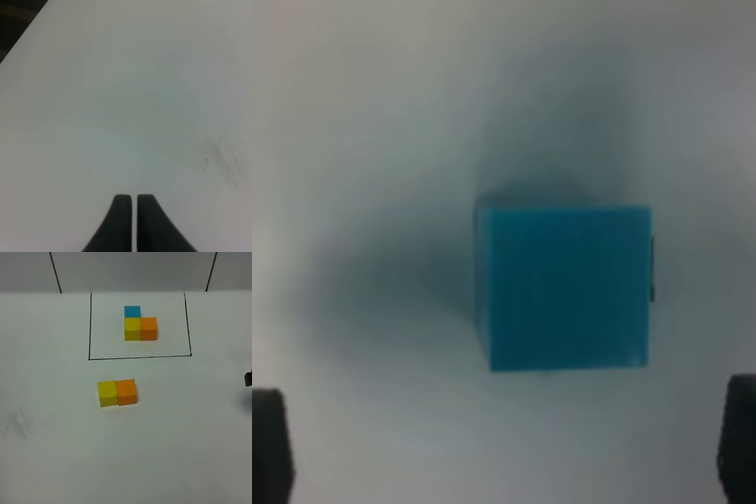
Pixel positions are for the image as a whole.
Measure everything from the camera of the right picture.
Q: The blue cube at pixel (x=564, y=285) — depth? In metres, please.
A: 0.150 metres
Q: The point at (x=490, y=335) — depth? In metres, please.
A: 0.150 metres
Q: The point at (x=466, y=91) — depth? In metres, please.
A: 0.183 metres
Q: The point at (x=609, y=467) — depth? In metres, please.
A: 0.202 metres
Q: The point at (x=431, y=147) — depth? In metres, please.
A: 0.183 metres
